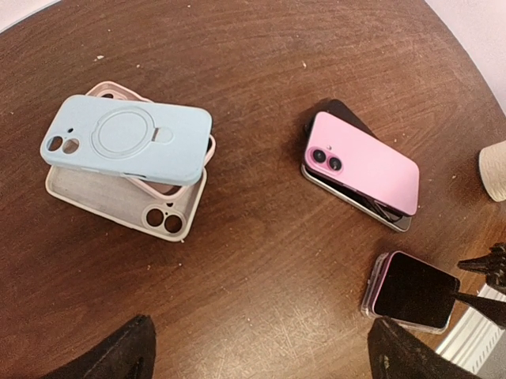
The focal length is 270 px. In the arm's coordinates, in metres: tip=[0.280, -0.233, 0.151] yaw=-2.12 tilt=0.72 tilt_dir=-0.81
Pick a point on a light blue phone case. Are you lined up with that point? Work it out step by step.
Light blue phone case: at (146, 141)
Where the gripper would land if it went straight down: (227, 296)
Gap right in the picture ~ -0.075 m
Gap up in the picture ~ 0.123 m
Picture right, in the arm's axes = (cos(yaw), sin(yaw)) = (cos(-2.12), sin(-2.12)) = (-0.522, -0.853)
Picture up, in the arm's axes = (-sin(yaw), cos(yaw)) = (0.853, -0.522)
Move = gap right * picture right + gap up * picture up = -0.075 * (-0.522, -0.853) + 0.123 * (0.853, -0.522) = (0.144, 0.000) m
Goal = tip + move = (0.280, -0.233) + (0.144, 0.000) = (0.424, -0.233) m
Length of the move = sqrt(0.144**2 + 0.000**2) = 0.144 m
Lined up (within 0.02 m)? 0.144 >= 0.02, so no
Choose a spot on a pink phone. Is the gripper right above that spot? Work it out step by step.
Pink phone: at (341, 153)
Where the gripper would land if it went straight down: (227, 296)
Gap right in the picture ~ 0.105 m
Gap up in the picture ~ 0.136 m
Picture right, in the arm's axes = (cos(yaw), sin(yaw)) = (cos(-2.12), sin(-2.12)) = (-0.522, -0.853)
Picture up, in the arm's axes = (-sin(yaw), cos(yaw)) = (0.853, -0.522)
Move = gap right * picture right + gap up * picture up = 0.105 * (-0.522, -0.853) + 0.136 * (0.853, -0.522) = (0.061, -0.161) m
Goal = tip + move = (0.280, -0.233) + (0.061, -0.161) = (0.341, -0.394) m
Length of the move = sqrt(0.061**2 + (-0.161)**2) = 0.172 m
Lined up (within 0.02 m)? 0.172 >= 0.02, so no
